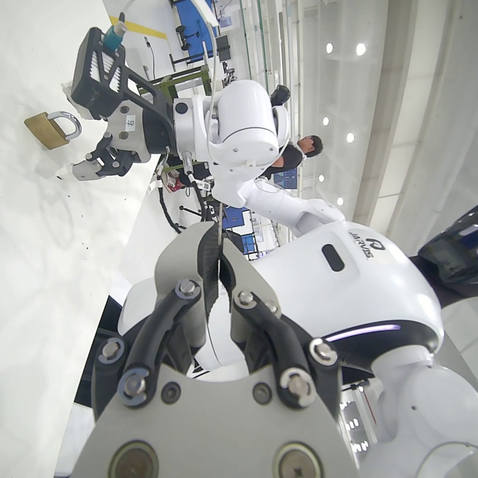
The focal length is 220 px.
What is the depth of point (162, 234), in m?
2.199
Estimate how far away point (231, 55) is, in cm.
445.0
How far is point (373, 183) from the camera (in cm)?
445.3
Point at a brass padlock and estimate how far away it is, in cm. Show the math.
Position in the image: (45, 131)
Edge pixels: (48, 114), (61, 146)
Apparent size = sqrt((61 - 48)**2 + (146 - 114)**2) = 35 px
Real size ~ 4.1 cm
Depth = focal length * real size / apparent size = 220 * 4.1 / 35 = 25.8 cm
